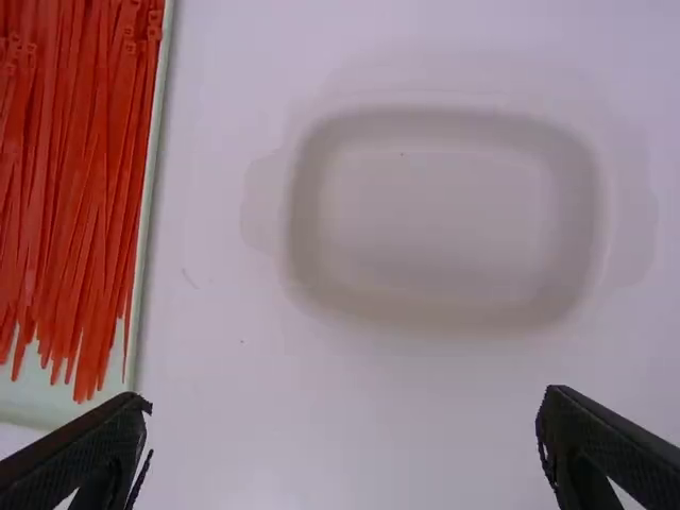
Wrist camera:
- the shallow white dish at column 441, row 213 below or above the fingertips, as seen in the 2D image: above
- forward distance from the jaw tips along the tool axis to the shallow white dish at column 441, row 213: 19.7 cm
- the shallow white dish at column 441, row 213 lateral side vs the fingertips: right
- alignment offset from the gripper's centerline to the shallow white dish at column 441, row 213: 6.6 cm to the right / 2.2 cm down
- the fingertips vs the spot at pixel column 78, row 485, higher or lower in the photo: higher
